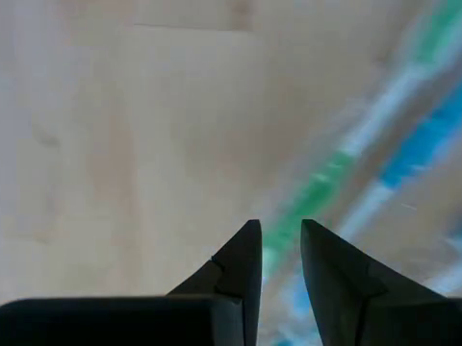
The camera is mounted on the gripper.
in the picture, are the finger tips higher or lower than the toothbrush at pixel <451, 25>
lower
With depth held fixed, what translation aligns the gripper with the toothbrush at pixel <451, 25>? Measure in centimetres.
5.6 centimeters to the right, 6.7 centimeters up
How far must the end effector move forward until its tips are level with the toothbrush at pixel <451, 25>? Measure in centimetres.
1.5 centimeters
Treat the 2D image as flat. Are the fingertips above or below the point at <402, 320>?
above
